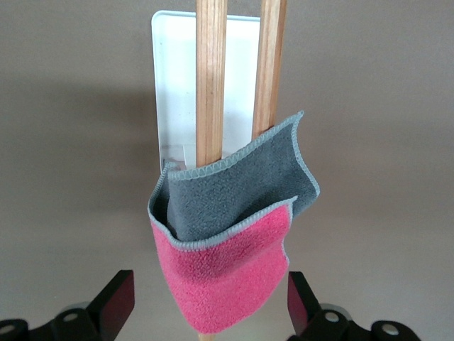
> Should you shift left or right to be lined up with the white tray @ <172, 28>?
left
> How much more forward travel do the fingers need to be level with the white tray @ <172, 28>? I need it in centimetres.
8.2
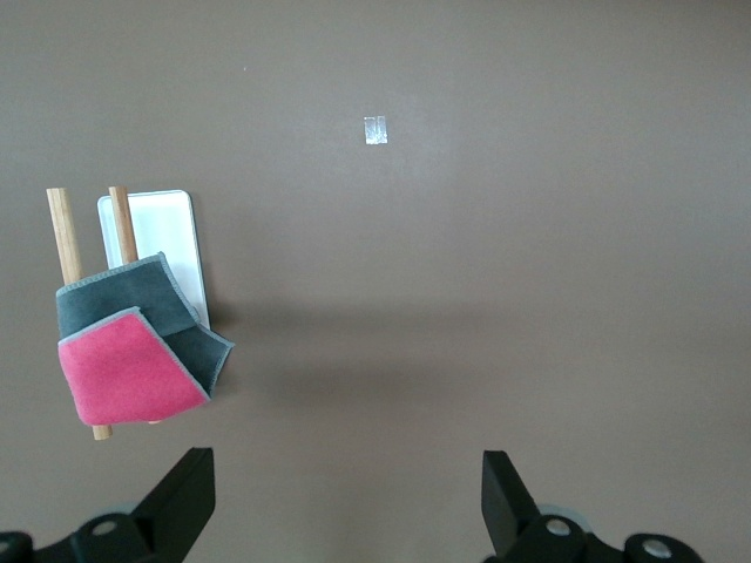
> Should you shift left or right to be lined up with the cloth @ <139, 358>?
left
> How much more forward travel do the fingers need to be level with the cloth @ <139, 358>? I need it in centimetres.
26.5
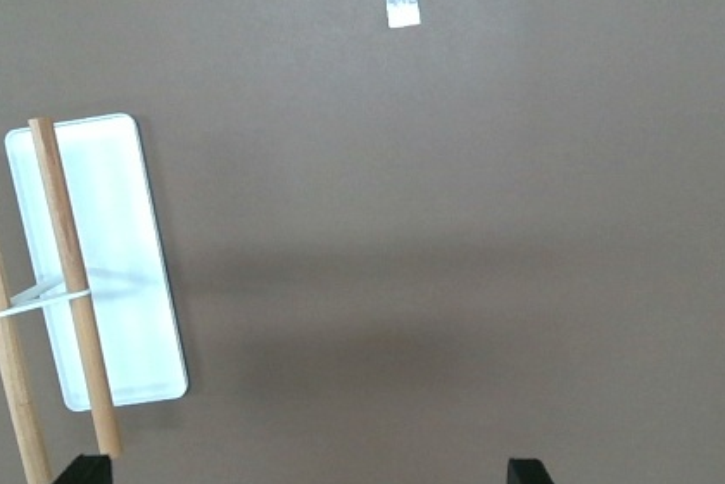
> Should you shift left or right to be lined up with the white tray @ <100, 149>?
left
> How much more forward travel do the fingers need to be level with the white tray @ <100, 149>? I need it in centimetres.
37.4
